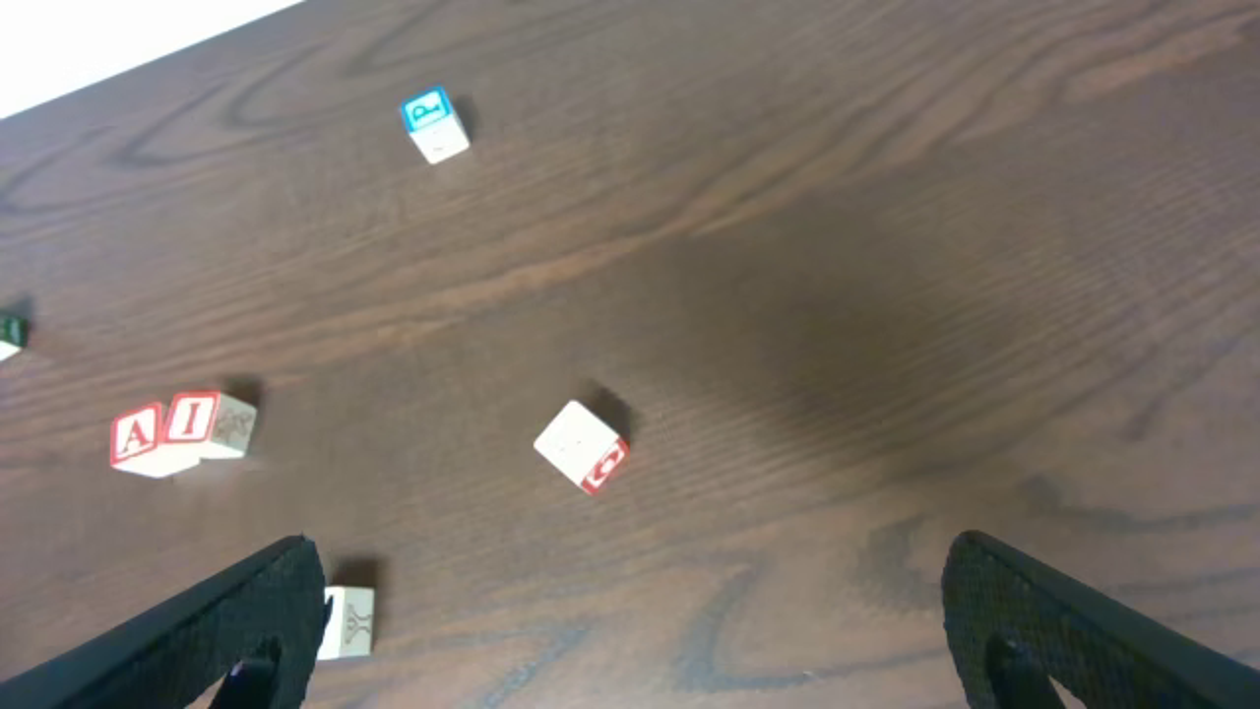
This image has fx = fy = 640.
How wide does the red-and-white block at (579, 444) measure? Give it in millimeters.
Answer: 39 mm wide.
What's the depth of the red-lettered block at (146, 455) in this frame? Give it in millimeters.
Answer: Looks like 347 mm.
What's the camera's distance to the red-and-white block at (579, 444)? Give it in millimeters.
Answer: About 300 mm.
